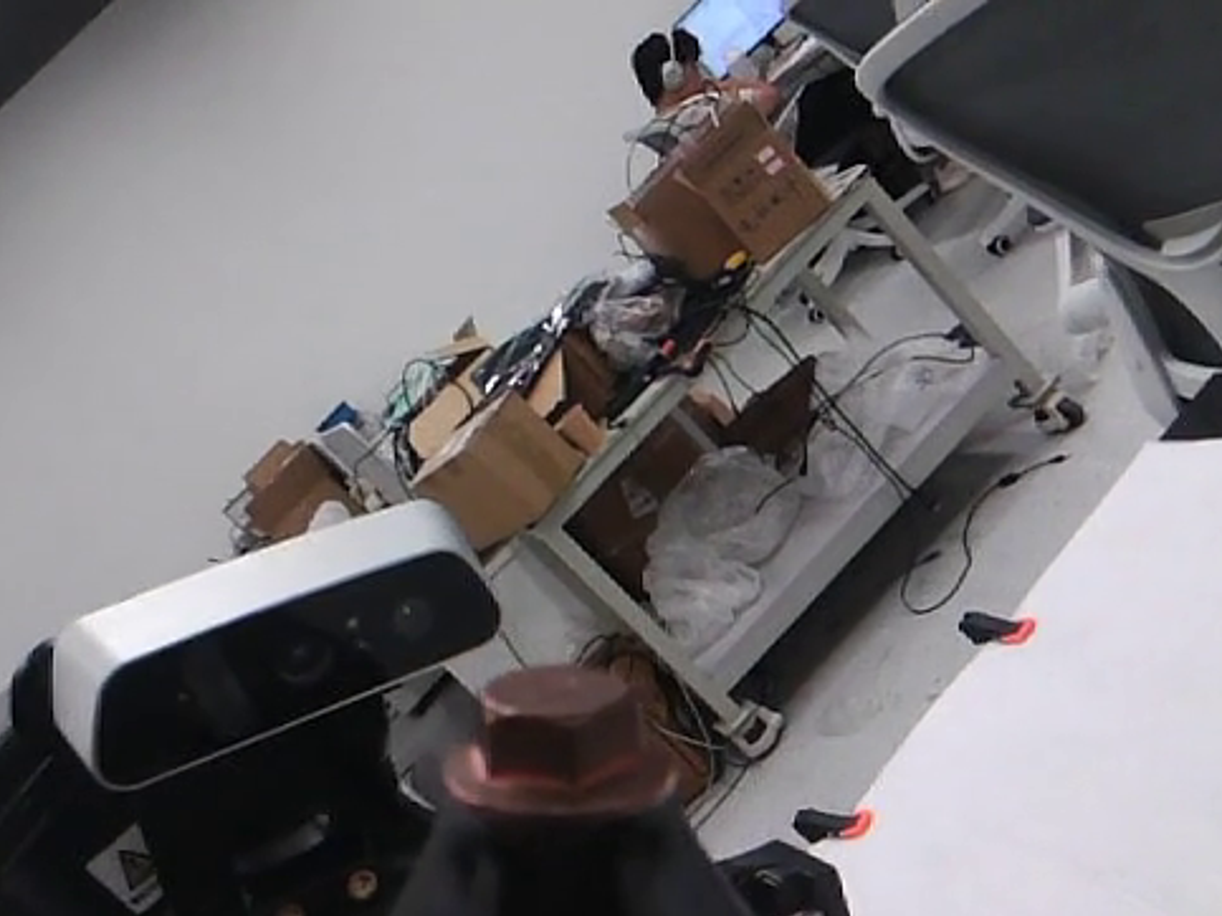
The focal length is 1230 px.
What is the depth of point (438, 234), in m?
3.76
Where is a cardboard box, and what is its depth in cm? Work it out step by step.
Location: (734, 191)
Edge pixels: (668, 254), (790, 148)
Span in pixels = sqrt((790 - 668)**2 + (254 - 148)**2) = 162 px
Physical span ~ 30.2 cm
Depth = focal length * physical span / span in pixels = 1230 * 30.2 / 162 = 229.3 cm
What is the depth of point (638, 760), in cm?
10.4
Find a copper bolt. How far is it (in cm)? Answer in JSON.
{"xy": [567, 747], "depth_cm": 10.1}
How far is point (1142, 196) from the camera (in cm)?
130.8
